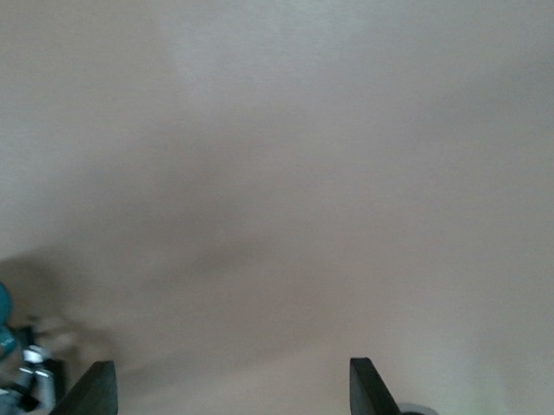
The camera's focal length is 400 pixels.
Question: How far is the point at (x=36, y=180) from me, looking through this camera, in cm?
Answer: 38.3cm

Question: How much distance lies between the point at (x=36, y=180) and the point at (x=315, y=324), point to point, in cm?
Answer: 33.9cm

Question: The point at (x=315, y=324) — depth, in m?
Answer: 0.466m

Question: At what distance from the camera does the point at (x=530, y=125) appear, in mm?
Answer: 416mm

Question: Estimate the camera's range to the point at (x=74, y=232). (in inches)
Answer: 15.9in

